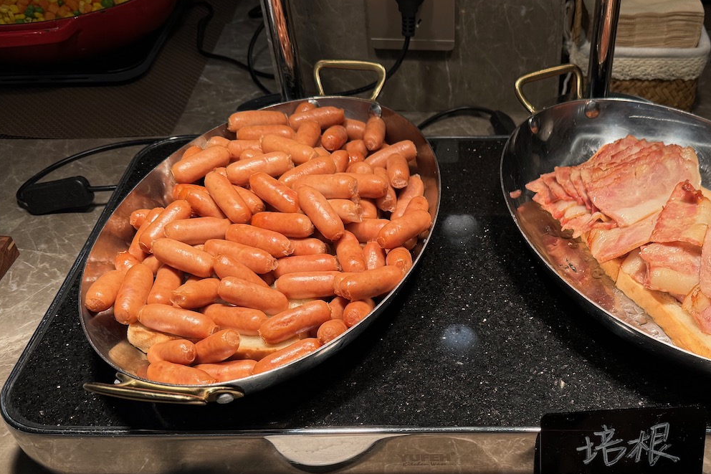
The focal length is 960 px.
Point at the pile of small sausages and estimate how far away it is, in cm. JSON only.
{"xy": [268, 244], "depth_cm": 66.4}
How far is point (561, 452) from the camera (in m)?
0.585
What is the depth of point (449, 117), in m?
1.006
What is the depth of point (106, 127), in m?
0.978
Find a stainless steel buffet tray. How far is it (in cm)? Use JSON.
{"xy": [412, 383], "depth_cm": 65.6}
